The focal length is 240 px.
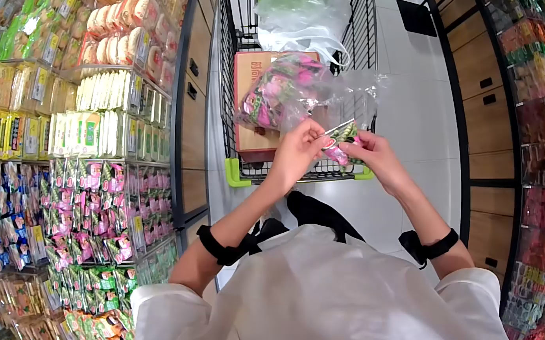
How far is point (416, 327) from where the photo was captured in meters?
0.164

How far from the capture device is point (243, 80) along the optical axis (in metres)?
0.736

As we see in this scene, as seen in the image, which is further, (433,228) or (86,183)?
(86,183)

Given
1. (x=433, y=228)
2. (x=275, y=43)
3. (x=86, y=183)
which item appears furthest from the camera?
(x=275, y=43)

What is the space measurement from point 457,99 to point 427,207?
184.3cm

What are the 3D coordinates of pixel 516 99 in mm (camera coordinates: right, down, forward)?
(1515, -425, 874)

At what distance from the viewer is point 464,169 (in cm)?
147.8

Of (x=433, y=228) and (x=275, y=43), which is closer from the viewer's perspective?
(x=433, y=228)

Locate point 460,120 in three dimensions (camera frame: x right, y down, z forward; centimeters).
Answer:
(150.2, -38.6, 148.1)

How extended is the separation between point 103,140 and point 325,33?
868 millimetres

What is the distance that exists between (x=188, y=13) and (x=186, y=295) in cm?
101.4

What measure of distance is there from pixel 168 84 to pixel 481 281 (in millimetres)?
968

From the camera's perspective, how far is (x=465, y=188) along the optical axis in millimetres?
1421

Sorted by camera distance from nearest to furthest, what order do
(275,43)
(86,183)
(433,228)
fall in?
1. (433,228)
2. (86,183)
3. (275,43)

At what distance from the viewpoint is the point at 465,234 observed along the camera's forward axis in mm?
1432

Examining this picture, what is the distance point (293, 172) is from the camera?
33.8 cm

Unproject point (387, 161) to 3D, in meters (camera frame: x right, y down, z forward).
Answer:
(0.166, -0.010, 0.325)

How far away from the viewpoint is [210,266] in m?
0.337

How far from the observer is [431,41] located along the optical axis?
1.553 m

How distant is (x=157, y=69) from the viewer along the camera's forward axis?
0.649 m

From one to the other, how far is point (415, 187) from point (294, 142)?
191 millimetres

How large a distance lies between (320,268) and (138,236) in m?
0.463
